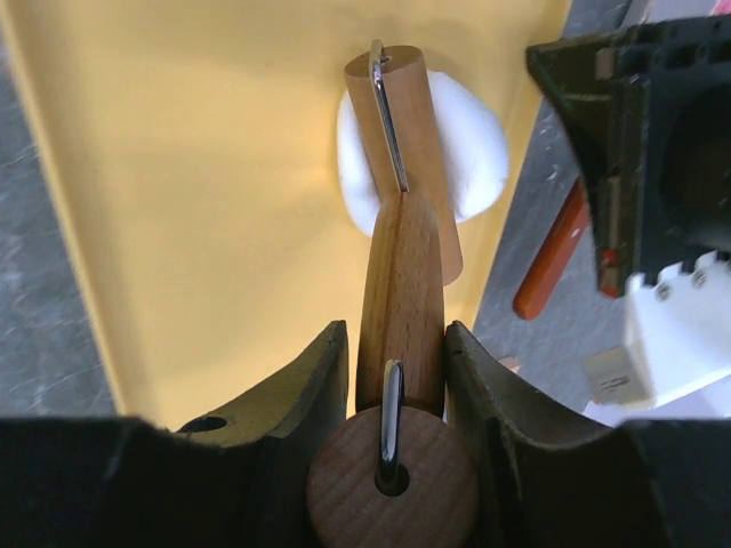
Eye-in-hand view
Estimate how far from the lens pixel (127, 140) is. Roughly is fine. 17 cm.
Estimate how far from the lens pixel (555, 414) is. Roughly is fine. 8 cm.
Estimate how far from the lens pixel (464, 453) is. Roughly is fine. 9 cm.
